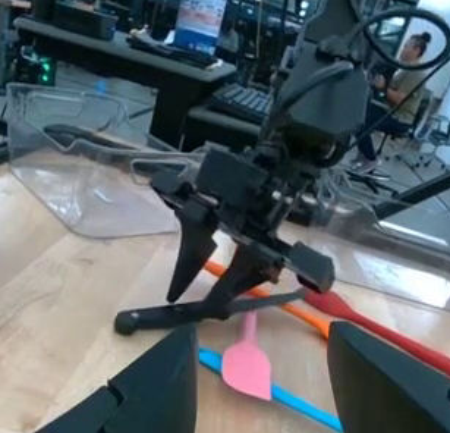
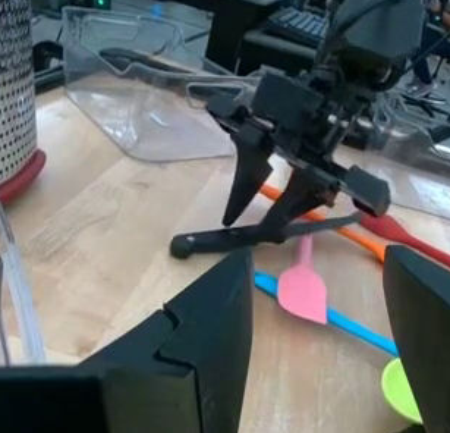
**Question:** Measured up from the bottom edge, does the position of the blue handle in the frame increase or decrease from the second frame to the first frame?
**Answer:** decrease

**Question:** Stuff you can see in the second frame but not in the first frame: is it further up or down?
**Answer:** down

